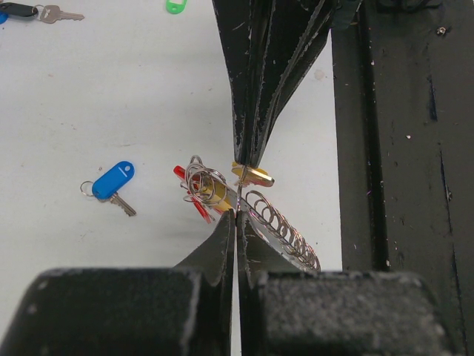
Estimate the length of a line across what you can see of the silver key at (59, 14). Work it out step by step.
Actual size ≈ 5.1 cm
Edge pixels: (41, 14), (81, 14)
Apparent size = 81 - 41 = 40 px
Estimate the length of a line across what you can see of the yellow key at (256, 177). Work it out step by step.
Actual size ≈ 2.3 cm
Edge pixels: (233, 172), (274, 182)
Apparent size = √((274 - 233)² + (182 - 172)²) = 42 px
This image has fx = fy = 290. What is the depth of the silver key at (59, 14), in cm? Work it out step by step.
Distance from the camera = focal length × actual size / apparent size = 290 × 5.1 / 40 = 37.0 cm
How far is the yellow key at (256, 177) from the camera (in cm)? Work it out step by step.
Distance from the camera = focal length × actual size / apparent size = 290 × 2.3 / 42 = 15.9 cm
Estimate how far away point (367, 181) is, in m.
0.296
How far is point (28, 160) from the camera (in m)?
0.310
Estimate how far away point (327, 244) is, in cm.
27.8
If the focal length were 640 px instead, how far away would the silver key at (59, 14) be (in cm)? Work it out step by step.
Distance from the camera = focal length × actual size / apparent size = 640 × 5.1 / 40 = 81.6 cm
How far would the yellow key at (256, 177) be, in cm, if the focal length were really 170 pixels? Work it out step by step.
Distance from the camera = focal length × actual size / apparent size = 170 × 2.3 / 42 = 9.3 cm
